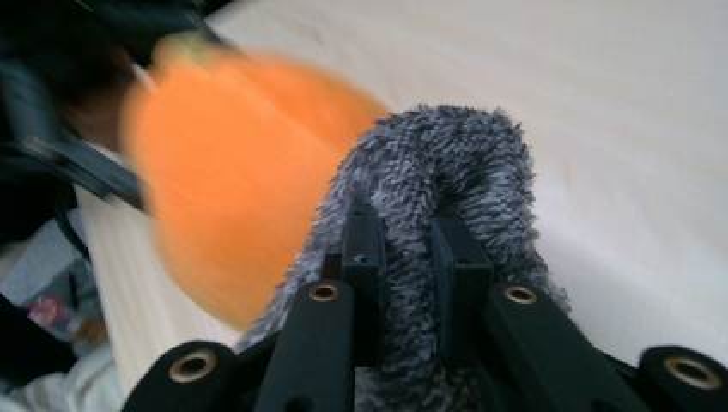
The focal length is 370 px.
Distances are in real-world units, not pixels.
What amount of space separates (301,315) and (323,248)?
3.2cm

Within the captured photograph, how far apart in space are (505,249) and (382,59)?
0.844 feet

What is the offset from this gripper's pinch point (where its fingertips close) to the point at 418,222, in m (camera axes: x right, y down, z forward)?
(0.004, -0.003, -0.023)

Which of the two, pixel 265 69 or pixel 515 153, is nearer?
pixel 515 153

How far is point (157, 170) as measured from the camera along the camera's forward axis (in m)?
0.126

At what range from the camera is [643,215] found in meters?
0.169

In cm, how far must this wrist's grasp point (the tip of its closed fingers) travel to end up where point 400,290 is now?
3.2

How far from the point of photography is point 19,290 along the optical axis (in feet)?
4.181

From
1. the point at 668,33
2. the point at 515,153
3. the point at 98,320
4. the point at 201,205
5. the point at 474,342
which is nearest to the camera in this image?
the point at 474,342

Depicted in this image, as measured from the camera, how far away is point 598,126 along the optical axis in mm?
207

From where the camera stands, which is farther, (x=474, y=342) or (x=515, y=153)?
(x=515, y=153)

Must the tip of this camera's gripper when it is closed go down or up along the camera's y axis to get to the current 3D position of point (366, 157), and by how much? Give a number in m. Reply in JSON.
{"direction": "up", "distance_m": 0.019}

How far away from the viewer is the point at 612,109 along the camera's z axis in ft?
0.692

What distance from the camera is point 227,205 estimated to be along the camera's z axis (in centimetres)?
12.4

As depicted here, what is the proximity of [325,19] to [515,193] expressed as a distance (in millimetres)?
359

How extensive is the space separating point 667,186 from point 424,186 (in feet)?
0.503

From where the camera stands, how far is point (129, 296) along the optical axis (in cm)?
22.9

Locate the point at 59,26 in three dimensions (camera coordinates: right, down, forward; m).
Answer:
(-0.137, -0.081, 0.167)

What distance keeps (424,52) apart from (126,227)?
26.4 cm

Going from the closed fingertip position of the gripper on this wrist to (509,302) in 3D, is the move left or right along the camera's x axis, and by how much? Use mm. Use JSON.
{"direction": "right", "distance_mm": 17}

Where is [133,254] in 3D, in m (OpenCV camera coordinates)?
(-0.156, 0.033, 0.251)

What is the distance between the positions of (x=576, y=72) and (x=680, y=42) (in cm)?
6.1

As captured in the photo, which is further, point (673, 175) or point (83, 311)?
point (83, 311)

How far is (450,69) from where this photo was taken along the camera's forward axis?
0.904ft

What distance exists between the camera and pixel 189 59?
5.12 inches

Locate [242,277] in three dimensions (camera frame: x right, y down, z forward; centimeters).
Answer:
(-3.6, 2.1, 11.1)

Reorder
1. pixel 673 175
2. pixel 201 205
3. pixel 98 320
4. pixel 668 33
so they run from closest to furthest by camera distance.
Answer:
pixel 201 205 < pixel 673 175 < pixel 668 33 < pixel 98 320
